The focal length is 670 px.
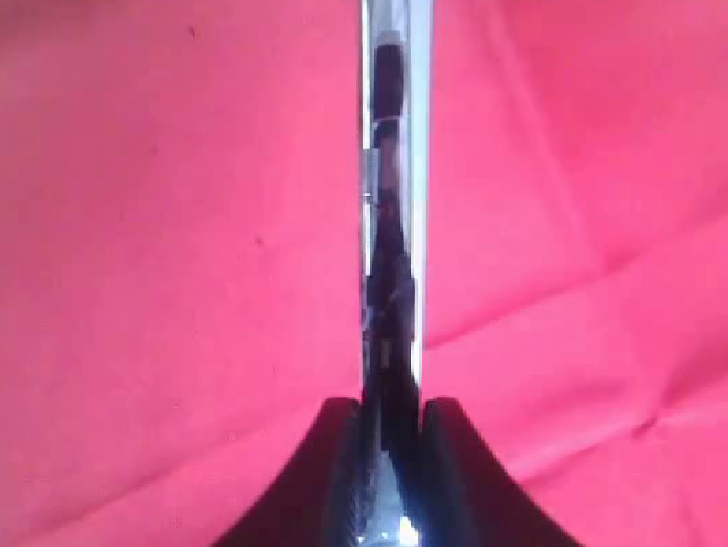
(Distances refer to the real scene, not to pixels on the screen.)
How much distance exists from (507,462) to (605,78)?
128mm

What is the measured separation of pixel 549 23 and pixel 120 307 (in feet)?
0.517

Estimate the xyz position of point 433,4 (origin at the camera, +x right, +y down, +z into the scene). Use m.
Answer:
(0.021, -0.082, 0.204)

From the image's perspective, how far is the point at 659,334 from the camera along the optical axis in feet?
0.733

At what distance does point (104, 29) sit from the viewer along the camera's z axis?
193mm

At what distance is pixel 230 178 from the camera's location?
20.5cm

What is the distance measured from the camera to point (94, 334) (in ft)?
0.680

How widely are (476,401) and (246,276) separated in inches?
3.32

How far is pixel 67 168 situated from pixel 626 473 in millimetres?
202

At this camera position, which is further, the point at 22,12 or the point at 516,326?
the point at 516,326

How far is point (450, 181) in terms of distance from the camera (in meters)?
0.211

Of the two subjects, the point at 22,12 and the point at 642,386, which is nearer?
the point at 22,12

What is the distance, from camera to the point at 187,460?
0.214 meters

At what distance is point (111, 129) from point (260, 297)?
6.6 cm

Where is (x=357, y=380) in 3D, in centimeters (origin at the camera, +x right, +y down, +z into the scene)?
(-0.2, 3.4, 21.6)

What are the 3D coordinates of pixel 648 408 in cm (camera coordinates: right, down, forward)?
(9.6, 4.5, 22.6)

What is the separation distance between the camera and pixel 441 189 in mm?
211

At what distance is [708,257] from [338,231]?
0.123 m

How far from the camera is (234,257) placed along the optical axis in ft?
0.683

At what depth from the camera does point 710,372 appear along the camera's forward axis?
226 millimetres
